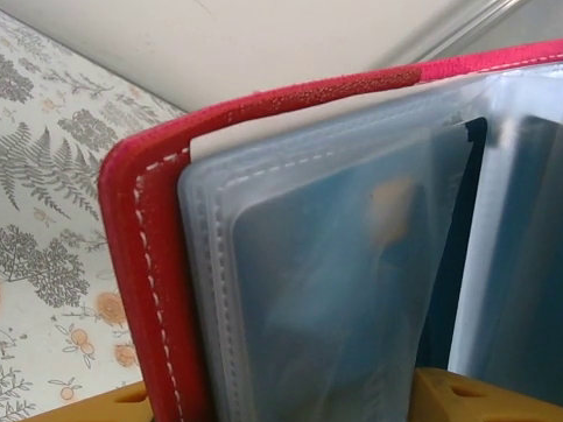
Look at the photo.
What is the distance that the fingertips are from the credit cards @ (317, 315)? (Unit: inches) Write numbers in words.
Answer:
One inch
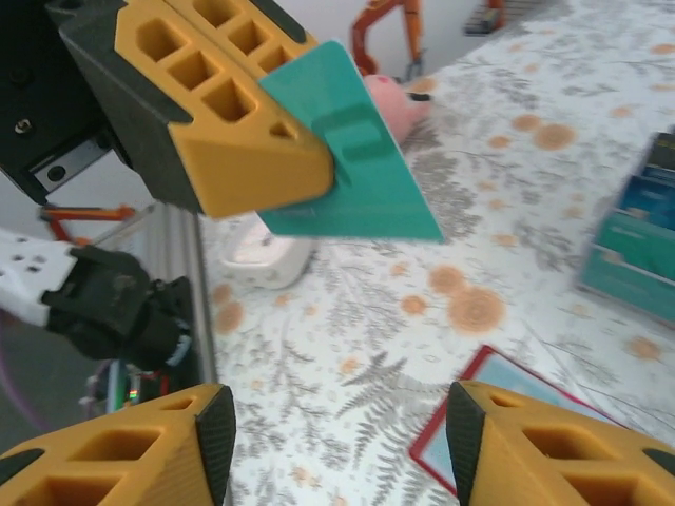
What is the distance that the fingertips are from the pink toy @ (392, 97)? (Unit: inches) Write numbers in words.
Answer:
Seventeen inches
